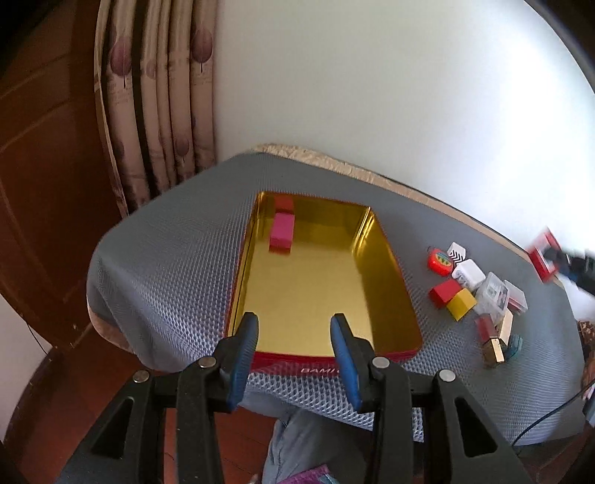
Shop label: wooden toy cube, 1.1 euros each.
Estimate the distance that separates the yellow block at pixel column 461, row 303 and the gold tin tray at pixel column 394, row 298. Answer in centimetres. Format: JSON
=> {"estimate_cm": 12.2}
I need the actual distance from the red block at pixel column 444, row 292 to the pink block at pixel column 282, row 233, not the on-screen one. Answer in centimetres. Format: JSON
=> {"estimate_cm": 25.7}
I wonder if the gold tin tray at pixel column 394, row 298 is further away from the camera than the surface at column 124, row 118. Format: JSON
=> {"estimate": false}
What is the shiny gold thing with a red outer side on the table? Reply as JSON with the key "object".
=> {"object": "tray"}
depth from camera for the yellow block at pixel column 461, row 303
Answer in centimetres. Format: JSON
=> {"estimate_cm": 25.4}
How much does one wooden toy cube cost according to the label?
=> 1.1 euros
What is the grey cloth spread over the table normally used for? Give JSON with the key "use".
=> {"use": "covering and protecting a table"}
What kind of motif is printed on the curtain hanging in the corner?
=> Dark leaf-like shapes
